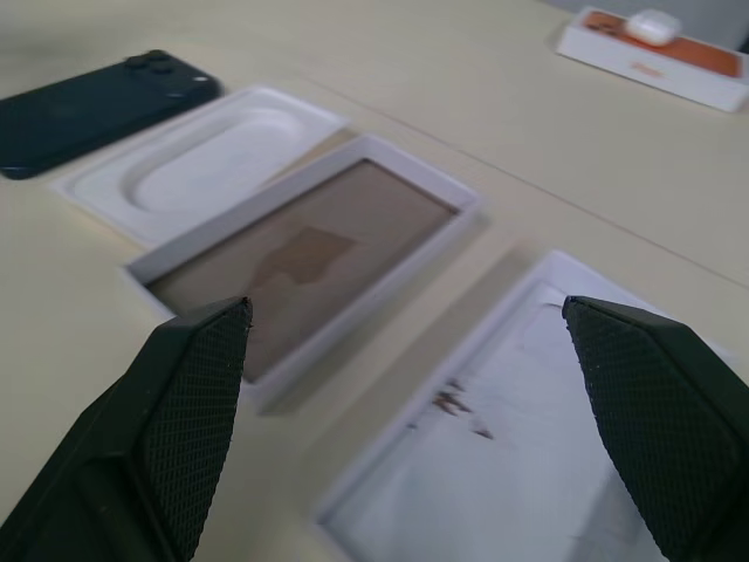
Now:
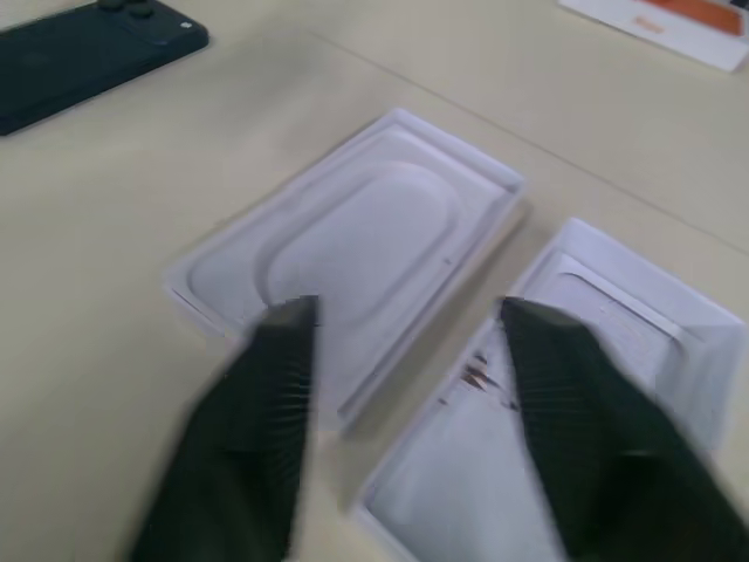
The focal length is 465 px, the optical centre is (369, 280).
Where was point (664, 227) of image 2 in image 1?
[655, 261]
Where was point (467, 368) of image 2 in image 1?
[439, 393]
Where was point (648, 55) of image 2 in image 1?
[646, 98]
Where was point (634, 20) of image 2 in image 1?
[632, 66]
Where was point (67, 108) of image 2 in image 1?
[86, 152]
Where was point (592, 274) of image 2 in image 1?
hidden
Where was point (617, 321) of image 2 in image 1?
hidden
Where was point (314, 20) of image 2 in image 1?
[319, 72]
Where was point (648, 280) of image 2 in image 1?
hidden
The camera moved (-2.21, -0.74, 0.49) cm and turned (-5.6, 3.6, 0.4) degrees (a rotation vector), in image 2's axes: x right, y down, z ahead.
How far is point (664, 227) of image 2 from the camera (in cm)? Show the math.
Same point in image 1: (655, 261)
Lens distortion: small
Corrected for the turn = (655, 261) rotated by (5.6, -3.6, -0.4) degrees = (618, 215)
Shift in x = 618 - 664 = -46 px
Pixels from centre = 618 - 369 = 249 px
Depth = (focal length * move right - pixels from centre * move ahead) / shift = (465 * (-2.21) - 249 * 0.49) / (-46) = (-1027.65 - 122.01) / (-46) = -1149.66 / (-46) = 25.0 cm
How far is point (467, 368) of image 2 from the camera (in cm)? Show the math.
Same point in image 1: (439, 393)
Lens distortion: small
Corrected for the turn = (439, 393) rotated by (5.6, -3.6, -0.4) degrees = (409, 345)
Shift in x = 409 - 467 = -58 px
Pixels from centre = 409 - 369 = 40 px
Depth = (focal length * move right - pixels from centre * move ahead) / shift = (465 * (-2.21) - 40 * 0.49) / (-58) = (-1027.65 - 19.6) / (-58) = -1047.25 / (-58) = 18.1 cm
